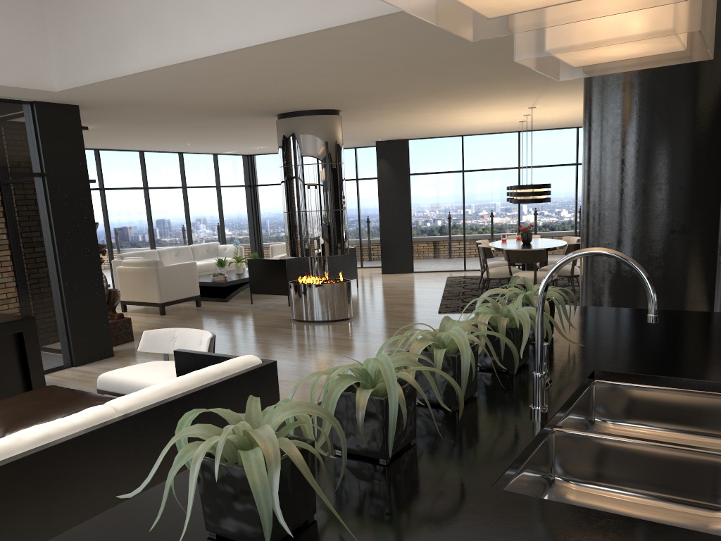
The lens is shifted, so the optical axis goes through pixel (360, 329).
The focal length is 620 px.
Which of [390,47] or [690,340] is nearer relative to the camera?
[690,340]

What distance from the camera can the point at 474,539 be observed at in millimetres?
1027

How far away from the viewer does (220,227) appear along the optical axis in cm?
1395

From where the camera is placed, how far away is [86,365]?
679cm

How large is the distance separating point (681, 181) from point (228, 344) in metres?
5.26

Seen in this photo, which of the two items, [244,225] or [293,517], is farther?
[244,225]

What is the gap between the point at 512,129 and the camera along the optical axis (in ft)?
39.2

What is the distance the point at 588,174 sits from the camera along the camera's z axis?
3752 mm

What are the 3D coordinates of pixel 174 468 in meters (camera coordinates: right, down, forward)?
(-0.31, 0.23, 1.02)

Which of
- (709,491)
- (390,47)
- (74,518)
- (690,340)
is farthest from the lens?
(390,47)

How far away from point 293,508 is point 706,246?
3559 mm

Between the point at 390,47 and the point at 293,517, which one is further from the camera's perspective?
the point at 390,47

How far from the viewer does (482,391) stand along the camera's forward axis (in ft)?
5.84

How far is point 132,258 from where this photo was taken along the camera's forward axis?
11282 mm

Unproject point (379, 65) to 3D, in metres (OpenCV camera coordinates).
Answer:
(0.16, -2.29, 5.40)

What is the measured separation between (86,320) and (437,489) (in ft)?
21.1

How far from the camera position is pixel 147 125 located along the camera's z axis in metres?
8.39

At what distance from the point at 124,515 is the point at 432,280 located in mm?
10934

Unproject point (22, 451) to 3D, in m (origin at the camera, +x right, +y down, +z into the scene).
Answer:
(-1.29, 0.46, 2.38)

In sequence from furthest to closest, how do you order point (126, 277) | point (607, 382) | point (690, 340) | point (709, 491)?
point (126, 277), point (690, 340), point (607, 382), point (709, 491)

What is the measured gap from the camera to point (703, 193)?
3.65 metres

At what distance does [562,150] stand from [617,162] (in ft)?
30.4

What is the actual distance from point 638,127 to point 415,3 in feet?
8.39
